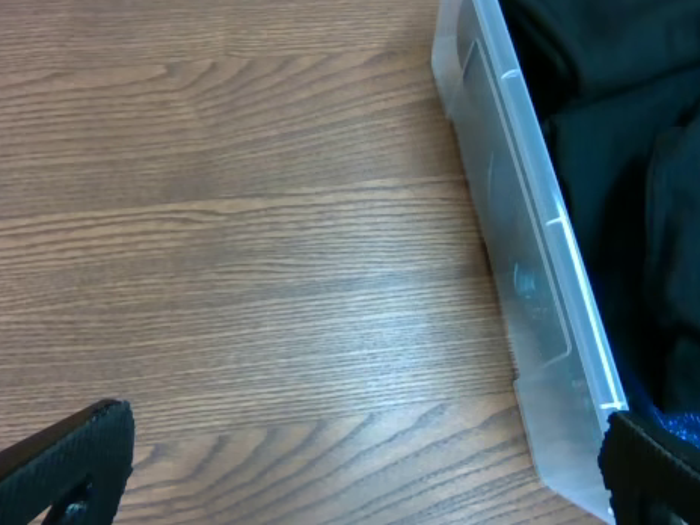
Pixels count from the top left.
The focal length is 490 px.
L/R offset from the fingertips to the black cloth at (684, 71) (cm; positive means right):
17.3
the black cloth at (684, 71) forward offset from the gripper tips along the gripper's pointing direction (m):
0.210
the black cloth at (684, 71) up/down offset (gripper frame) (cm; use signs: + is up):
4.6
